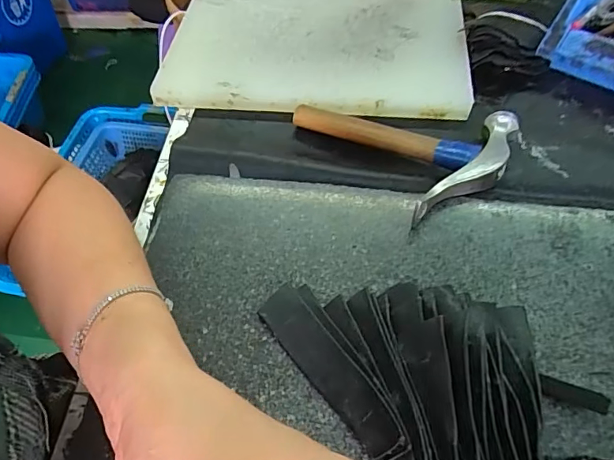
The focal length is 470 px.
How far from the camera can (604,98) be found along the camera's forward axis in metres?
0.448

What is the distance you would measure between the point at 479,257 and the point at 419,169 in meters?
0.092

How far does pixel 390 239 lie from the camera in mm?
343

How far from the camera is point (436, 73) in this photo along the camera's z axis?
0.440m

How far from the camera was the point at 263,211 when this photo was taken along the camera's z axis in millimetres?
355

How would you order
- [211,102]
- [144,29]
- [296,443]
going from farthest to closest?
[144,29], [211,102], [296,443]

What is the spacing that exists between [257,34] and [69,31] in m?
1.699

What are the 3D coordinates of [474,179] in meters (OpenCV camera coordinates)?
(0.118, -0.035, 0.358)

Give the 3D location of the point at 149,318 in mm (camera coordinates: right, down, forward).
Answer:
(-65, 36, 183)

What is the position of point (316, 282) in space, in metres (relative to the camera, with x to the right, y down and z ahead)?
(0.005, 0.036, 0.319)

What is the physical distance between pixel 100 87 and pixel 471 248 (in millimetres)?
1832

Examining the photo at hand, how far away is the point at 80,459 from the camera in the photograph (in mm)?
248

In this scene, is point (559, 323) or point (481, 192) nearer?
point (559, 323)

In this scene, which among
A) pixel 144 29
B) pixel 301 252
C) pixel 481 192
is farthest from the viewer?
pixel 144 29

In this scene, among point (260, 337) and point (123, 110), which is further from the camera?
point (123, 110)

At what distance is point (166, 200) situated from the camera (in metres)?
0.362

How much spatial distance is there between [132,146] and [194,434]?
0.959m

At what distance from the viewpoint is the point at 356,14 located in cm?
50.0

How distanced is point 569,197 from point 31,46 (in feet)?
6.111

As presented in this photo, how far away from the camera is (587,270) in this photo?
32.7cm

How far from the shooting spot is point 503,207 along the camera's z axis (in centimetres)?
35.6

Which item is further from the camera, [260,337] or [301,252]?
[301,252]

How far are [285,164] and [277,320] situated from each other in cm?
15.2
